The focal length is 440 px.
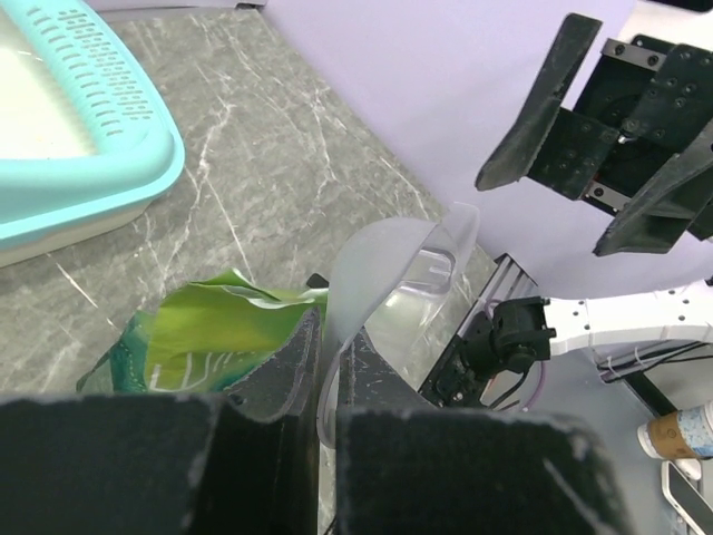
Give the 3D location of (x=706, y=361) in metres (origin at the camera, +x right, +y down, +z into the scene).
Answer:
(0.698, 0.181, 0.856)

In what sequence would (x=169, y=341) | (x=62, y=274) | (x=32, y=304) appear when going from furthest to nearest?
(x=62, y=274) → (x=32, y=304) → (x=169, y=341)

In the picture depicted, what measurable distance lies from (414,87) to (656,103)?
0.62 m

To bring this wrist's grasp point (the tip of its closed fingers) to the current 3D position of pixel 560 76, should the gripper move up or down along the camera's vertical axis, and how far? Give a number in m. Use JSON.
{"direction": "up", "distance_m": 0.134}

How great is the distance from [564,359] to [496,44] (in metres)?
0.57

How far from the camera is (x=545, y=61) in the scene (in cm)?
26.5

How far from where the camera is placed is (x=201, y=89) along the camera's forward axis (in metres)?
0.68

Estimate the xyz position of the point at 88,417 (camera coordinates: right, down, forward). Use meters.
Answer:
(-0.020, 0.011, 0.033)

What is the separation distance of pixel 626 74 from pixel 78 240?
19.83 inches

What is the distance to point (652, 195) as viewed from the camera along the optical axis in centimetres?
21.6

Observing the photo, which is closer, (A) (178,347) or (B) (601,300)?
(A) (178,347)

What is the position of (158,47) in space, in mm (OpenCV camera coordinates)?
(-307, -348, 675)

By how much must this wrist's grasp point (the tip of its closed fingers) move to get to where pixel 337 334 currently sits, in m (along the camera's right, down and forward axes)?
(0.001, 0.000, -0.030)

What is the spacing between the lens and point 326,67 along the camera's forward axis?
35.10 inches

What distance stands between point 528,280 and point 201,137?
2.179ft

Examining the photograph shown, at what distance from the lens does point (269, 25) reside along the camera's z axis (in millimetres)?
863

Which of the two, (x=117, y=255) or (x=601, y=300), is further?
(x=601, y=300)

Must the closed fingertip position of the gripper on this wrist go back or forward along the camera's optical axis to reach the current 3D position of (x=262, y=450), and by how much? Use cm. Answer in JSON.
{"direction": "back", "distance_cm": 10.3}

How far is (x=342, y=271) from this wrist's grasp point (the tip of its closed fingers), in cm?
1.7

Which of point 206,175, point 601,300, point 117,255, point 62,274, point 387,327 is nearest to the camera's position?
point 387,327

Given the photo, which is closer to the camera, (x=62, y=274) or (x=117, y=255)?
(x=62, y=274)

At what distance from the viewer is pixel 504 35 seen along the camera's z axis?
2.276ft

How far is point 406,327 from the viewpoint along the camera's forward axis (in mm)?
185

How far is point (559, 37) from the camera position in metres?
0.26

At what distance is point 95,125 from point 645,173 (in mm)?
487

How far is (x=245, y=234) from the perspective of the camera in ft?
1.92

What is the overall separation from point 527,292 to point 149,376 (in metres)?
0.76
